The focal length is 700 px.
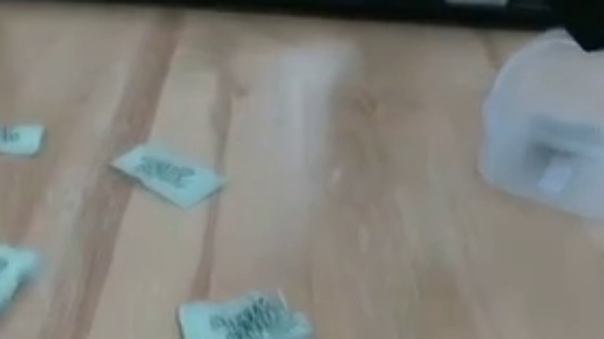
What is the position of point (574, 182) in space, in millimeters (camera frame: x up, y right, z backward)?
(-8, 132, -386)

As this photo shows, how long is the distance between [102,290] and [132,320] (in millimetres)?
24

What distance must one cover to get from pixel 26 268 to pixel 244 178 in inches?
5.32

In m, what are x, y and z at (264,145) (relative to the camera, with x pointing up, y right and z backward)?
(0.014, -0.024, -0.423)

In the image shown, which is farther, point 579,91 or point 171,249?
point 579,91

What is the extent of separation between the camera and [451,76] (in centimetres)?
53.8

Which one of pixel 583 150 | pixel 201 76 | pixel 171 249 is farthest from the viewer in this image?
pixel 201 76

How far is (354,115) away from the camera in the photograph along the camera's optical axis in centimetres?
46.9

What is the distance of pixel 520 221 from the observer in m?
0.389

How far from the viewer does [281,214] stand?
0.364 metres

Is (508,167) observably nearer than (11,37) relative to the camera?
Yes

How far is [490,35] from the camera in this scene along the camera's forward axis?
0.616m

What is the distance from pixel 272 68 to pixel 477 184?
0.576ft

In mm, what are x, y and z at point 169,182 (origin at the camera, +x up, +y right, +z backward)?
(-7, -71, -373)

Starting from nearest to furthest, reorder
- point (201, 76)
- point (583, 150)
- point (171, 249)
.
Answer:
1. point (171, 249)
2. point (583, 150)
3. point (201, 76)

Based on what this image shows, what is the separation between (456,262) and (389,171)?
82 mm

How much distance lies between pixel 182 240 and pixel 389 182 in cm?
12.7

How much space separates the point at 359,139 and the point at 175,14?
23.1cm

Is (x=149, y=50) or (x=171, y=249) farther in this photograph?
(x=149, y=50)

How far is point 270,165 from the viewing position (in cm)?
40.5

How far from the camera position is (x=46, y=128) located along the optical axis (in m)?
0.410

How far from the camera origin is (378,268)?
1.110 feet

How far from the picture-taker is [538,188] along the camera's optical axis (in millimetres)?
398
